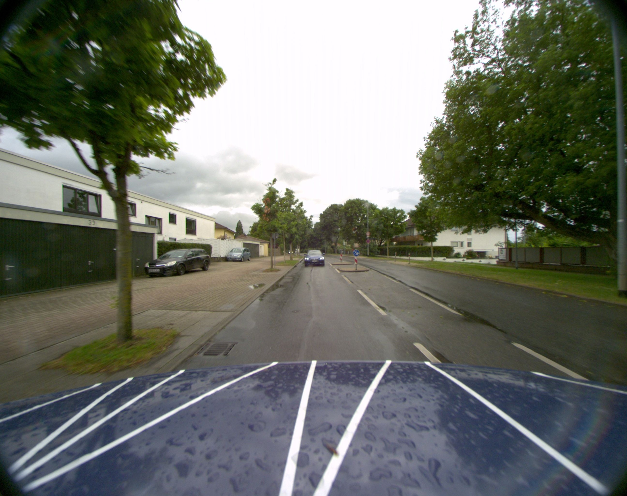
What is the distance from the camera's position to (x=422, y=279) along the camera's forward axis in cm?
1140

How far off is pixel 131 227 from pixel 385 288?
43.2 feet

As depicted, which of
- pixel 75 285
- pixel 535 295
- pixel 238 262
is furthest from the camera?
pixel 238 262

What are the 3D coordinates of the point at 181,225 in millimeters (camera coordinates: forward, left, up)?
(26264, 15883, 3014)

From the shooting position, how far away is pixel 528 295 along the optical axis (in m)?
7.08

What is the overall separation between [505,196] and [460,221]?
2687 millimetres

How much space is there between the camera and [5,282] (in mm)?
6968

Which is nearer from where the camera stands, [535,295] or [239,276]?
[535,295]

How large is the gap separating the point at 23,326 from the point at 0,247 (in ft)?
15.8

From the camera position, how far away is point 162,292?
7.93 m

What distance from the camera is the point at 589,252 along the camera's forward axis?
14.8m

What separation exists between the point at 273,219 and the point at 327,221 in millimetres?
44924

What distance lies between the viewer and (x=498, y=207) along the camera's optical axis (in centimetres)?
1428

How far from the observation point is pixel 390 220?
32.8 m

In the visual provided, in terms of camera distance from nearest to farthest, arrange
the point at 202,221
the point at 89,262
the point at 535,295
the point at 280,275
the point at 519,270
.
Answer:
the point at 535,295
the point at 89,262
the point at 280,275
the point at 519,270
the point at 202,221

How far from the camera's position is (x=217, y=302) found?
6959 mm

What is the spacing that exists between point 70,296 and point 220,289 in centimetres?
474

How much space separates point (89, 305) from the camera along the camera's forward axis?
6.12m

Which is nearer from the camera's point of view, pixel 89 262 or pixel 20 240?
pixel 20 240

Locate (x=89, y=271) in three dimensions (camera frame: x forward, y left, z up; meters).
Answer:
(9.60, 9.80, -0.90)

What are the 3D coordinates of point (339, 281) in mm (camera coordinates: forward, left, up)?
(11156, -1257, -1575)

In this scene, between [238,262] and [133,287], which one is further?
[238,262]

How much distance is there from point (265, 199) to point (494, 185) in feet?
44.9
